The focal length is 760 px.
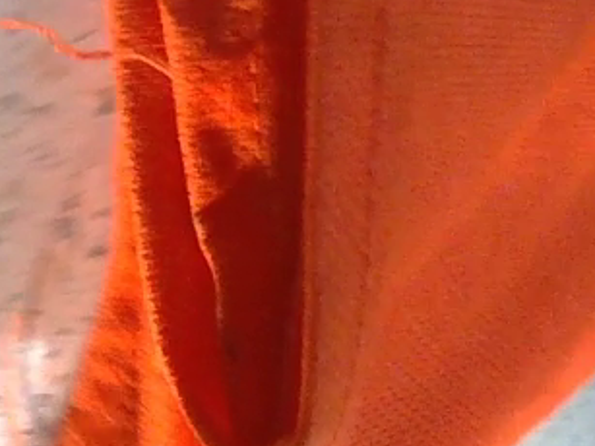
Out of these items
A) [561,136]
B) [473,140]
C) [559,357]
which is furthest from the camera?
[559,357]

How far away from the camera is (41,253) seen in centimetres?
10.0

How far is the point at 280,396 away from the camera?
10.7cm

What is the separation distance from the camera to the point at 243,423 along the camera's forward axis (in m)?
0.105

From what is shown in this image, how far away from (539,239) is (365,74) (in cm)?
7.3

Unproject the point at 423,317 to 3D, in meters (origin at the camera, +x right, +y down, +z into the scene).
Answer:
(0.024, 0.018, 0.146)

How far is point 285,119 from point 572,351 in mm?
128

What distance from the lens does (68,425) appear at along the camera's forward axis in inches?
4.46

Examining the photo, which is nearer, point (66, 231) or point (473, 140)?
point (66, 231)

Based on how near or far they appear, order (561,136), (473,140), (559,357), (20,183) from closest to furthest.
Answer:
(20,183)
(473,140)
(561,136)
(559,357)

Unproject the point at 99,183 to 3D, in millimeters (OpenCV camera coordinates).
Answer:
(-27, -5, 102)

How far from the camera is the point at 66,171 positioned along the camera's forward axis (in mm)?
98

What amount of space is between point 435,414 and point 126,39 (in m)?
0.099

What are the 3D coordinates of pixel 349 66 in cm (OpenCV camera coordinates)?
(0.8, -2.3, 11.5)

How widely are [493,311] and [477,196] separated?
29 millimetres

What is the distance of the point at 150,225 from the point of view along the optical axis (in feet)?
0.325

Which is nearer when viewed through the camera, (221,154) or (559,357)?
(221,154)

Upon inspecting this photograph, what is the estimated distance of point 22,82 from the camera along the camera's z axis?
90 millimetres

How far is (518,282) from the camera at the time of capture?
0.552 ft

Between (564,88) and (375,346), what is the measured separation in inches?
2.60

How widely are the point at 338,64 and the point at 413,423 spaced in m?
0.074

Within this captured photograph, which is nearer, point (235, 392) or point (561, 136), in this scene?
point (235, 392)

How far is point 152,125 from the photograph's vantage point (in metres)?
0.097
